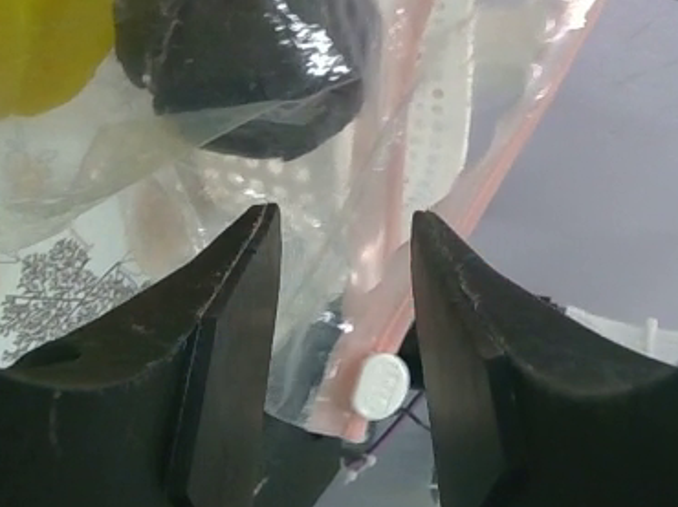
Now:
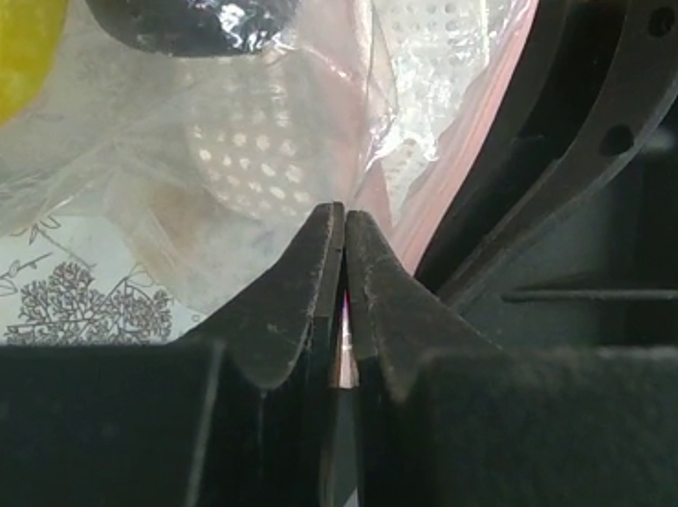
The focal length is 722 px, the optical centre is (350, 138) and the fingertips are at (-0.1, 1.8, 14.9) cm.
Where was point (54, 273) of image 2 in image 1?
[54, 248]
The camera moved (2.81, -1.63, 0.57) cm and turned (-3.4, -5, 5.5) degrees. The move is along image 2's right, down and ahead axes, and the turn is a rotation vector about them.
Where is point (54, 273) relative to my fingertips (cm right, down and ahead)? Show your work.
In image 1: (54, 248)
Lens distortion: small
Without the rotation = (54, 248) rotated by (3.4, 5, -5.5) degrees = (136, 226)
Disparity in x = 136 - 54 = 82 px
Pixels from centre = 136 - 350 = -214 px
Depth = (focal length * move right - pixels from centre * move ahead) / disparity = (722 * 2.81 - (-214) * 0.57) / 82 = (2028.82 - (-121.98)) / 82 = 2150.8 / 82 = 26.2 cm
Right of the camera = (x - centre x) * depth / focal length = (54 - 350) * 26.2 / 722 = -10.7 cm
Down from the camera = (y - centre y) * depth / focal length = (273 - 138) * 26.2 / 722 = 4.9 cm
Offset = (right, down, depth) - fingertips = (-10.7, 4.9, 26.2) - (-0.1, 1.8, 14.9) = (-10.6, 3.1, 11.3) cm
Between the fingers? no
